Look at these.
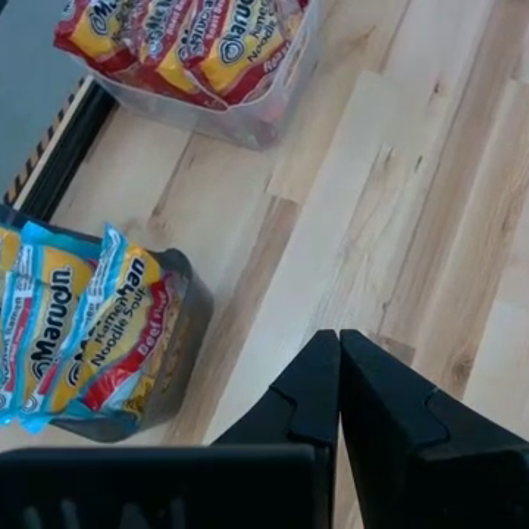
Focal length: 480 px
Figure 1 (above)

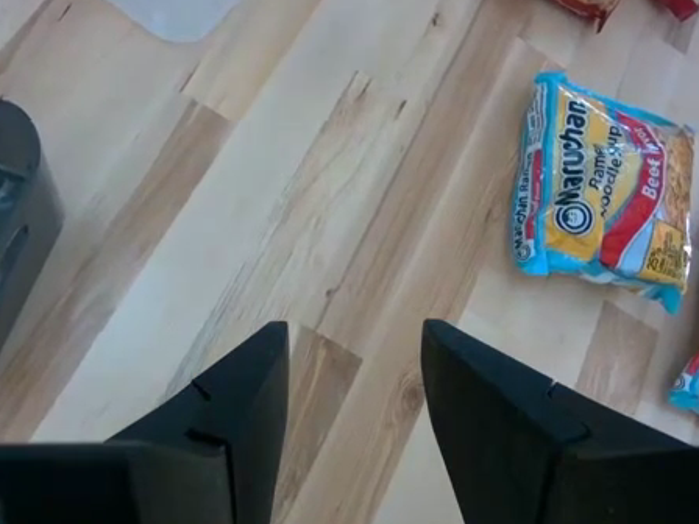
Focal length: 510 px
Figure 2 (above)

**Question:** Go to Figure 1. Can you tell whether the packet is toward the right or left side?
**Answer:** left

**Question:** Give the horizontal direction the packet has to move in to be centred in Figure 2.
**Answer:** left

